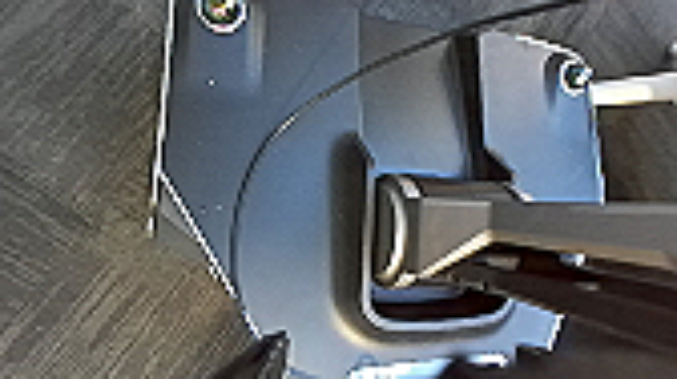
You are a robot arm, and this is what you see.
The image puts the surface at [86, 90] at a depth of 616 mm.
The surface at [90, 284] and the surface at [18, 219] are 153 mm apart.
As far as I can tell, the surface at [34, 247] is 597 mm from the camera.
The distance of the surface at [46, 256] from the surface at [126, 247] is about 120 mm.
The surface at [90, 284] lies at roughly 624 mm from the camera.
